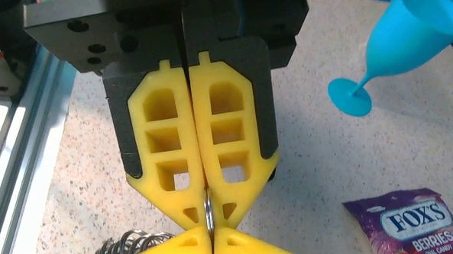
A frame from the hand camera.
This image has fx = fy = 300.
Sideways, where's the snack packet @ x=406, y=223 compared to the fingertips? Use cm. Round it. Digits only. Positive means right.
23
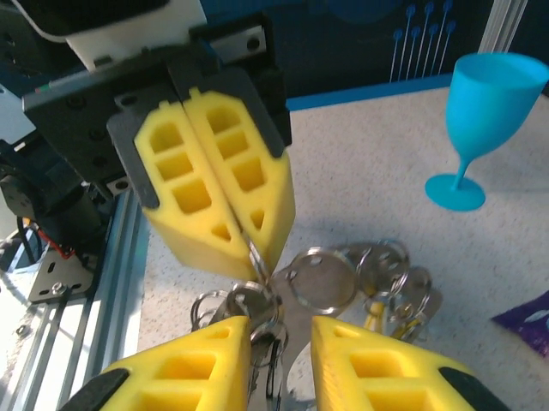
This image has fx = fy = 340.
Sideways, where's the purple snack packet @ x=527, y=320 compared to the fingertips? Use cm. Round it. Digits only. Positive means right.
23
